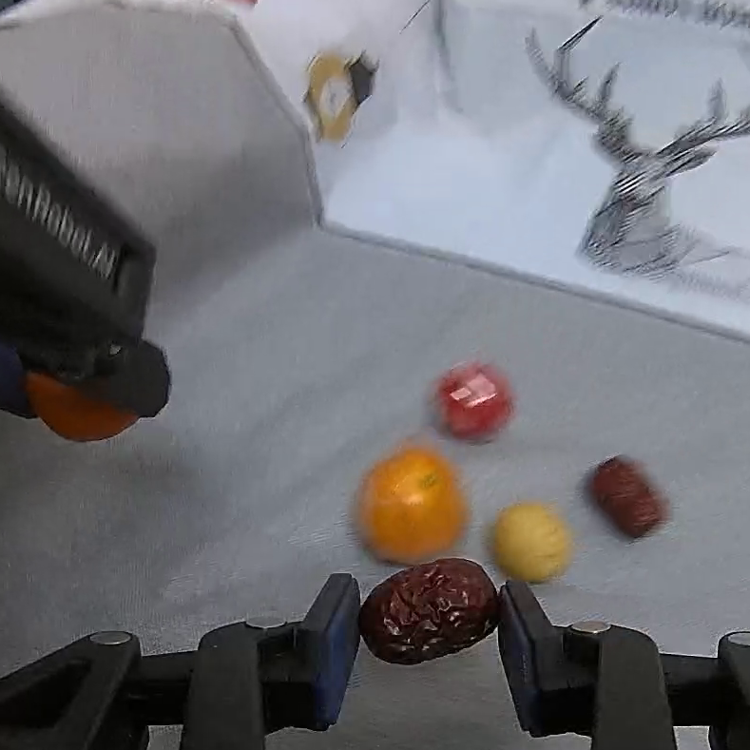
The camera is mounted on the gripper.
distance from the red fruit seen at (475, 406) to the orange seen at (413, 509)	65mm
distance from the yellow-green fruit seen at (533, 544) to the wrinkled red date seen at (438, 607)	101mm
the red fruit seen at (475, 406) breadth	29mm
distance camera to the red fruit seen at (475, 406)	280mm
